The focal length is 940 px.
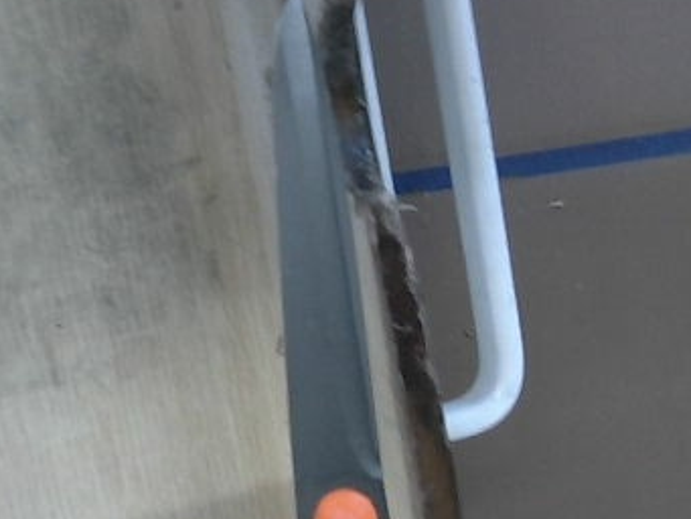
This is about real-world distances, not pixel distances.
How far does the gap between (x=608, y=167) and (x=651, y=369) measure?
3.49 inches

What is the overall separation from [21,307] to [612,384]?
0.262 m

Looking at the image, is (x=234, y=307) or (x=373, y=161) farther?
(x=234, y=307)

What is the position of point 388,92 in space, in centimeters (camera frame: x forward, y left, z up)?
(39.1, -1.7, 6.7)

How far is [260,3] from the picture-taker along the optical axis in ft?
0.768

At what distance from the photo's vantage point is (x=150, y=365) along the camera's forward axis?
0.259m

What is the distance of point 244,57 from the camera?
0.824 ft

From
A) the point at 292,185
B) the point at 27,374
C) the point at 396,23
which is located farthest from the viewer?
the point at 396,23

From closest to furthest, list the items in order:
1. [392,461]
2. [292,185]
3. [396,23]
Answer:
[292,185] < [392,461] < [396,23]

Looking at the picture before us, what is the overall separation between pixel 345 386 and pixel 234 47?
0.452 feet

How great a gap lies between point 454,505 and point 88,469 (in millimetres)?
104

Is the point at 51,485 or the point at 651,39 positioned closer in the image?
the point at 51,485

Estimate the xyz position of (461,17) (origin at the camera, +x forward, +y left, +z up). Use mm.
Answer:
(243, -28, 60)

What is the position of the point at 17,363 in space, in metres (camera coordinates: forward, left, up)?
(0.249, 0.089, -0.028)

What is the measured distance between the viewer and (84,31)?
0.255 meters

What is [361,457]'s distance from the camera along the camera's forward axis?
14.7 centimetres

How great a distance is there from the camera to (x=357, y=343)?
0.492ft

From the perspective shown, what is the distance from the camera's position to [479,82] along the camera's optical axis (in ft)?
0.802

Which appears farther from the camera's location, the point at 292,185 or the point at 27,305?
the point at 27,305

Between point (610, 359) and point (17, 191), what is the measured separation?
26.5 centimetres

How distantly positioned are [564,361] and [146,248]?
0.702 ft

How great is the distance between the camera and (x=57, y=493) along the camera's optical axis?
0.825ft

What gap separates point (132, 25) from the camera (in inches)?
10.19
